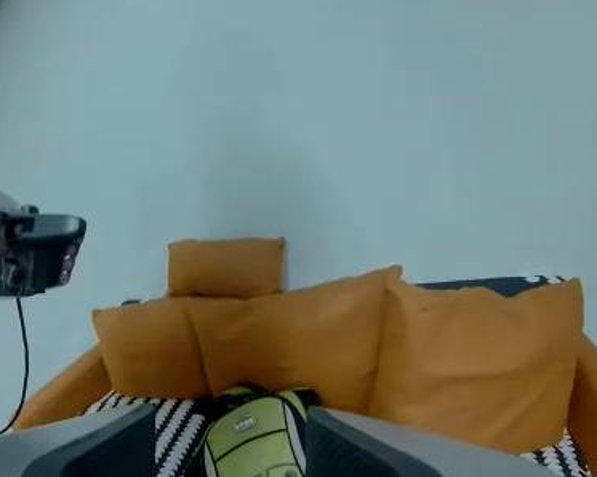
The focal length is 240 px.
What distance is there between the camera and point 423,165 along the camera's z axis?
1.839ft

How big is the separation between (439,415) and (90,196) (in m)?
1.186

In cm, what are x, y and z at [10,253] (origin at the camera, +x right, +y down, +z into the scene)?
(-34.5, -0.6, 16.7)

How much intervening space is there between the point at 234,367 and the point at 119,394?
557mm

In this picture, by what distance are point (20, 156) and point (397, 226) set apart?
161.3 cm

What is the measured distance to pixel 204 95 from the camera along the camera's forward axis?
0.591 m

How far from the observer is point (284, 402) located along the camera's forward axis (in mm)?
395

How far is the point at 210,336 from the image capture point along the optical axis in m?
0.522

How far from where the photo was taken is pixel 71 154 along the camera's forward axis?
0.672m

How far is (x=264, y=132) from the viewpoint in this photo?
23.79 inches

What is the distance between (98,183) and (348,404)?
3.379 feet

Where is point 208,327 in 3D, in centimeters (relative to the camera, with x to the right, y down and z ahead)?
(-21.1, 21.2, 52.7)

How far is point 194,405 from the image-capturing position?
54.6cm

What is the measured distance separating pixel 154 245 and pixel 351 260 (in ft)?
1.985

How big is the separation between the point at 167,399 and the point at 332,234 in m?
0.709

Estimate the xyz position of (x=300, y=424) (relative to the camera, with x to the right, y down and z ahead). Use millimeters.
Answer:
(21, 315, 346)

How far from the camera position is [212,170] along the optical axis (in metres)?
0.636

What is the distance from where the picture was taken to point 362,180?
592 millimetres
